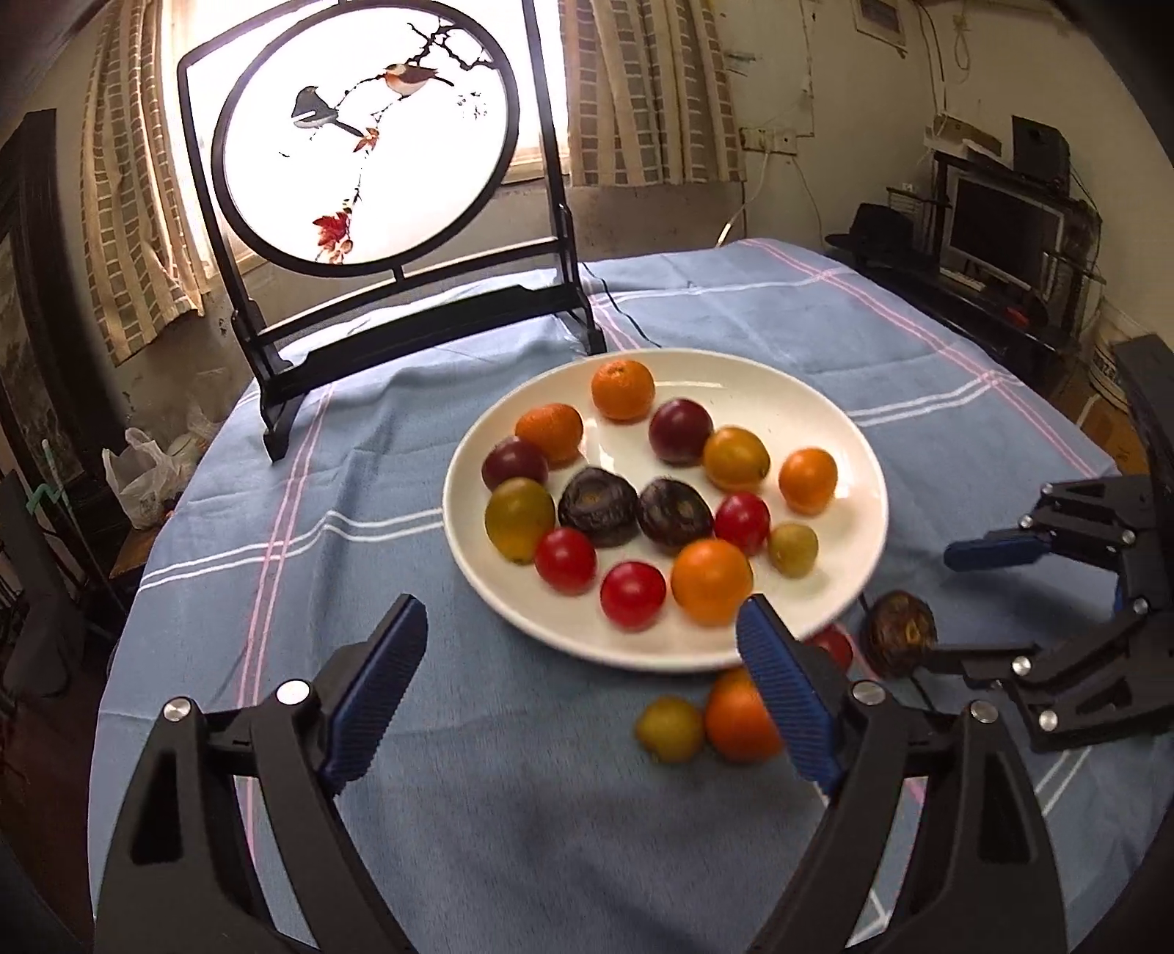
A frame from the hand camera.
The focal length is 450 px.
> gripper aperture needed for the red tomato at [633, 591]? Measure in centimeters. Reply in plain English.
For the red tomato at [633, 591], the width is 2.8 cm.
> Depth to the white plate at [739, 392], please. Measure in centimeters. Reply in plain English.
Seen from the camera, the white plate at [739, 392] lies at a depth of 32.0 cm.
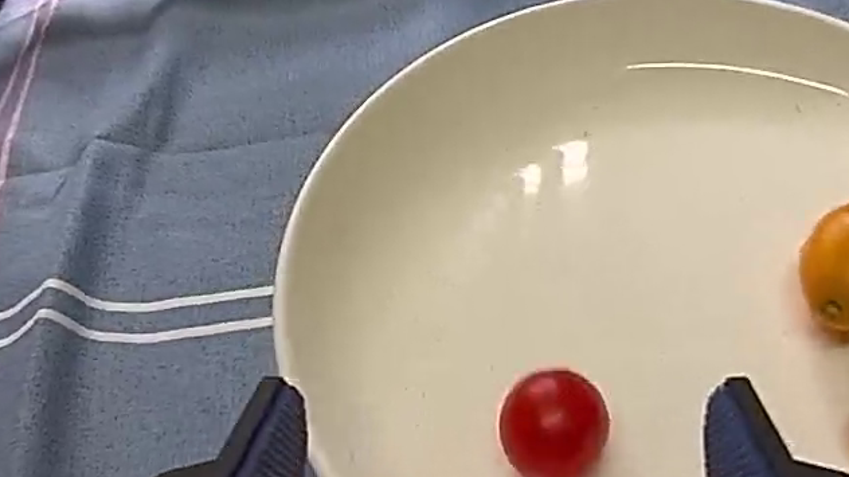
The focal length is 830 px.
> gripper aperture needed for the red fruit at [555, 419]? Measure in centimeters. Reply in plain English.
For the red fruit at [555, 419], the width is 2.9 cm.
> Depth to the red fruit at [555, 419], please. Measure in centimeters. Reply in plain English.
Seen from the camera, the red fruit at [555, 419] lies at a depth of 20.2 cm.
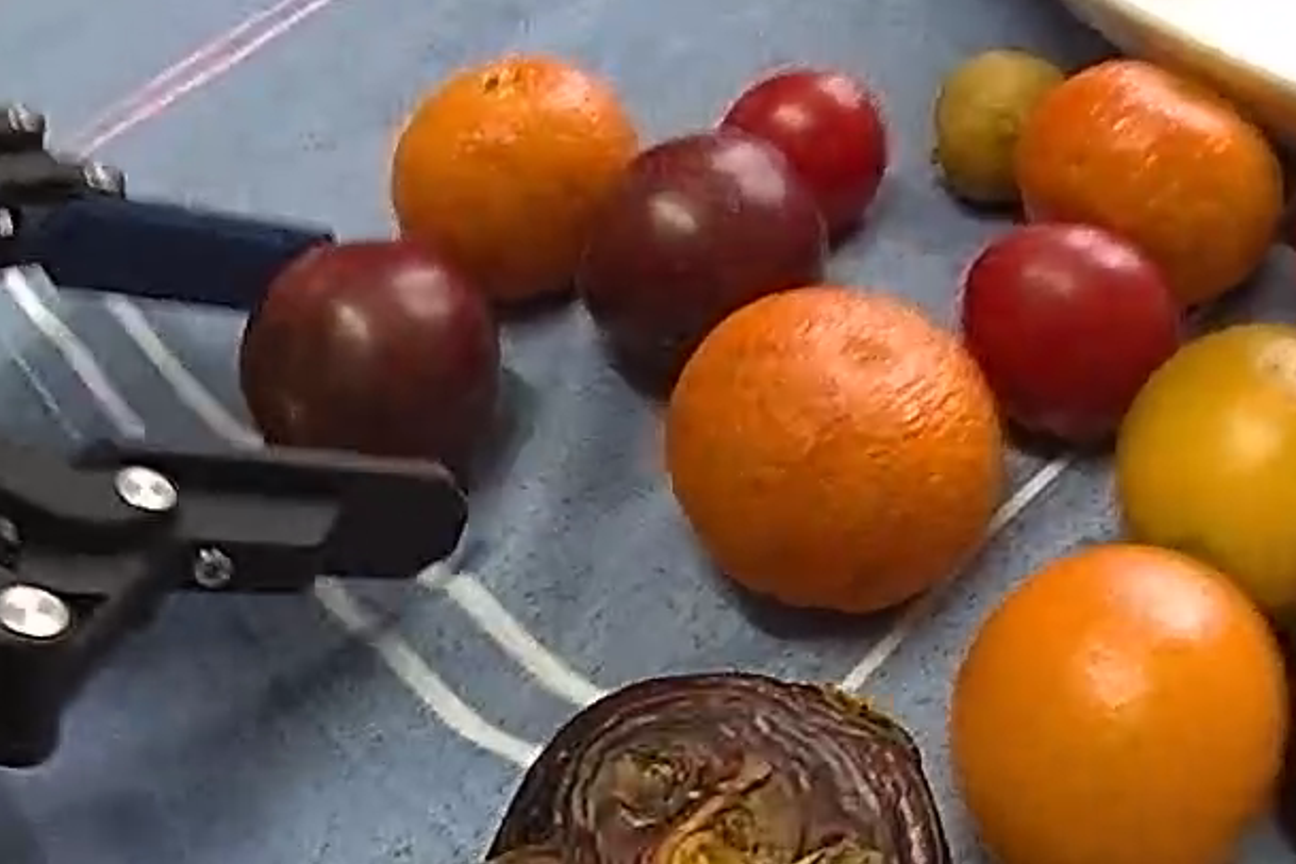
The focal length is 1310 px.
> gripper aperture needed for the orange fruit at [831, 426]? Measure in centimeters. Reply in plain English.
For the orange fruit at [831, 426], the width is 4.3 cm.
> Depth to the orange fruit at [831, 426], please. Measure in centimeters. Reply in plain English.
Seen from the camera, the orange fruit at [831, 426] lies at a depth of 15.8 cm.
